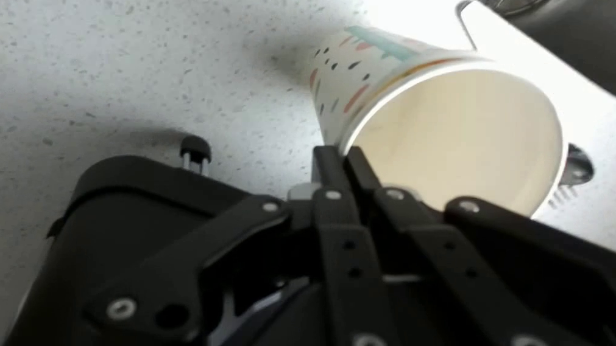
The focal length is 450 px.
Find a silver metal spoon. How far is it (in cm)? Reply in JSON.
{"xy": [577, 166], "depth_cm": 30.8}
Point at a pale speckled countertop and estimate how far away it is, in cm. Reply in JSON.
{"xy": [136, 30], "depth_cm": 25.9}
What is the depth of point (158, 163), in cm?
22.8
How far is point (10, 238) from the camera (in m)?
0.31
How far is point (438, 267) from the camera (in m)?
0.09
